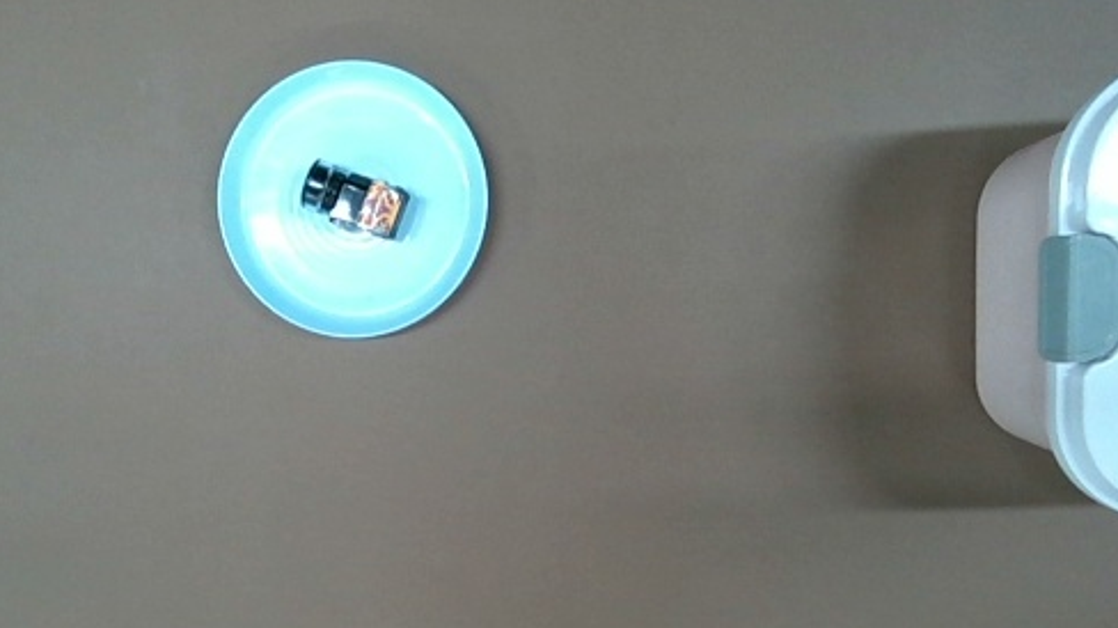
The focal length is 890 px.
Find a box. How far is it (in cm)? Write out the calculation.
Location: (1107, 287)
Endpoints: (1085, 106), (1085, 491)
Size in pixels = 491 - 106 = 385 px
Real size ≈ 19.9 cm
Depth = focal length * real size / size in pixels = 890 * 19.9 / 385 = 46.0 cm
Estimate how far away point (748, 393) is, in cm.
61.9
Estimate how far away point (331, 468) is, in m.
0.644
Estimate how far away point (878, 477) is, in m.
0.619
